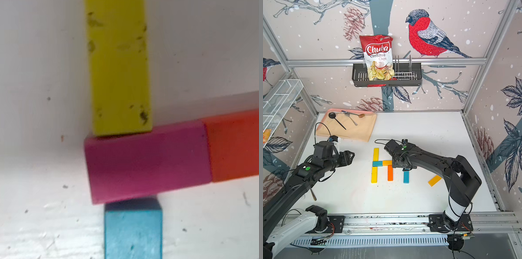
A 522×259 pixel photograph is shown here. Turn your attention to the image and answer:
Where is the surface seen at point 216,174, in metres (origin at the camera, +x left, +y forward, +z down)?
(-0.042, 0.149, 0.020)

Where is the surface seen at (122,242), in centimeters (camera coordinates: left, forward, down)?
(0.4, 14.9, 5.1)

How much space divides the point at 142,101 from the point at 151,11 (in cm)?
4.4

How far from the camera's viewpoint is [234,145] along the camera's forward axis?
0.148 meters

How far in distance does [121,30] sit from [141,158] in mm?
57

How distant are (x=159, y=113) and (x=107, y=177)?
0.042 metres

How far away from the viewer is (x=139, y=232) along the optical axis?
14.9 cm

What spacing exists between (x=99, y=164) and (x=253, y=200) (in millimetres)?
89

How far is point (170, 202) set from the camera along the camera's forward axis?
16.4 cm

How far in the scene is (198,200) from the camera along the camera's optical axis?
16.6 centimetres

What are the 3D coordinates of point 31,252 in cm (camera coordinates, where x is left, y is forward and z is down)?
(5.2, 15.8, 6.0)

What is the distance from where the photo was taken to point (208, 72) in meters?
0.156

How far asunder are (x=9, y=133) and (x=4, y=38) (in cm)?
4.4

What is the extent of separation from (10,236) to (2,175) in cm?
3.0

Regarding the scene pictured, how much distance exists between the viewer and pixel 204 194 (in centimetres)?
16.6

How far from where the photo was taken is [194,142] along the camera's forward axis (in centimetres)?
14.6

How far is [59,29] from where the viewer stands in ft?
0.469

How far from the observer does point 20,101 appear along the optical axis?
145 mm
